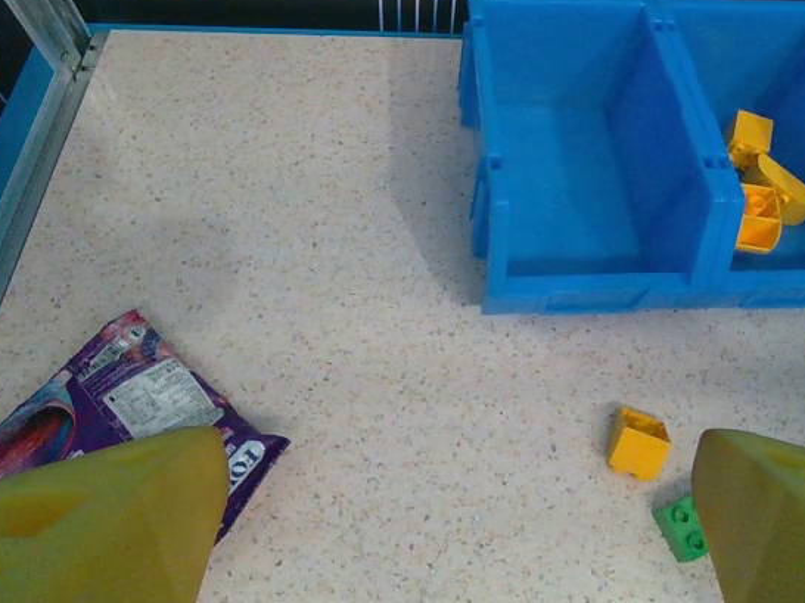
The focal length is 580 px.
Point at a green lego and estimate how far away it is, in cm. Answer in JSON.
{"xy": [681, 527], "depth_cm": 34.9}
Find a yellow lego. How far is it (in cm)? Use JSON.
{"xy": [639, 441], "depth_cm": 36.5}
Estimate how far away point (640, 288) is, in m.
0.39
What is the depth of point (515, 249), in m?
0.46
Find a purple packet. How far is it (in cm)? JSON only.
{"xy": [111, 397], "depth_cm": 35.0}
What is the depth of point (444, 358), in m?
0.41
